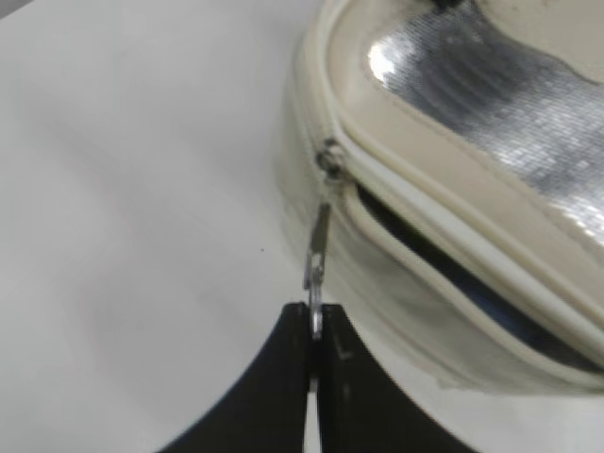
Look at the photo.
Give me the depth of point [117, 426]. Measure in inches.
About 9.7 in.

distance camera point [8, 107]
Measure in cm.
About 33.7 cm.

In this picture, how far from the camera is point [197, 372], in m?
About 0.257 m.

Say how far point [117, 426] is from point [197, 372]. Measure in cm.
About 4.8 cm.

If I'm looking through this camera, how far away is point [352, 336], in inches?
About 3.9 in.

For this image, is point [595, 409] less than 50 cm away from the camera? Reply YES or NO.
YES.

